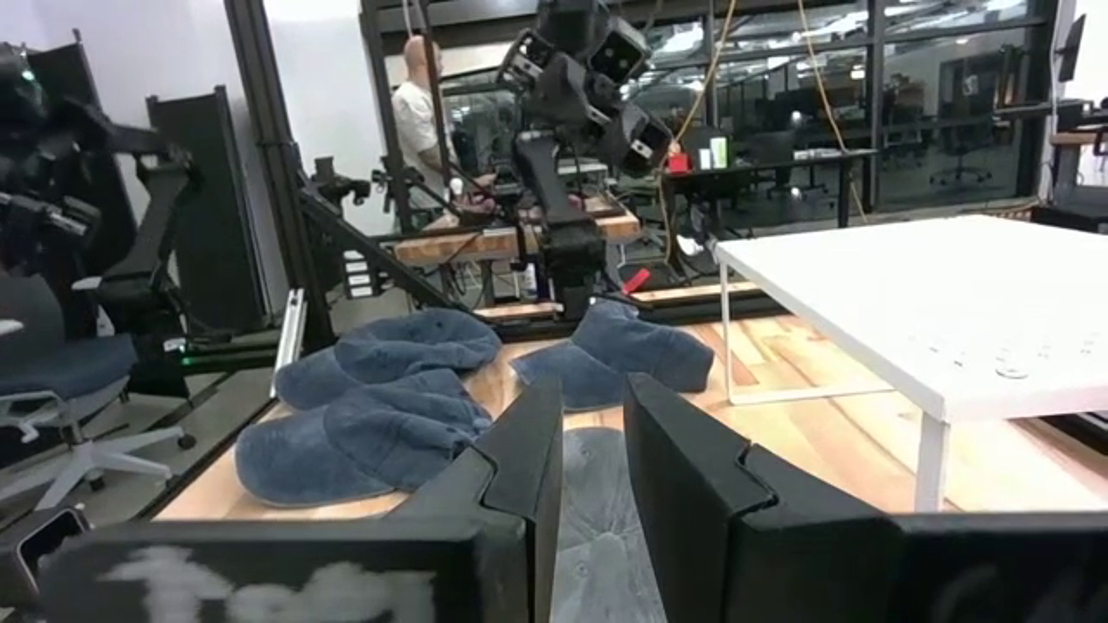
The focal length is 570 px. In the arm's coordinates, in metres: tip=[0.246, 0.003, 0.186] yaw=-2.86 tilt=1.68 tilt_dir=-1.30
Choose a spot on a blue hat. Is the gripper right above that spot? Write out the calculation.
Blue hat: at (359, 449)
Spot straight below the gripper: (631, 609)
Offset right in the picture ≈ -0.194 m
Offset up in the picture ≈ 0.313 m
Picture right, in the arm's axes = (cos(yaw), sin(yaw)) = (cos(-2.86), sin(-2.86)) = (-0.961, -0.278)
Picture up, in the arm's axes = (-sin(yaw), cos(yaw)) = (0.278, -0.961)
Move = offset right × picture right + offset up × picture up = -0.194 × (-0.961, -0.278) + 0.313 × (0.278, -0.961) = (0.273, -0.247) m
Target = tip + move = (0.246, 0.003) + (0.273, -0.247) = (0.519, -0.244) m
Length of the move = √(0.273² + (-0.247)²) = 0.368 m
Lined up (within 0.02 m)? 0.368 ≥ 0.02, so no
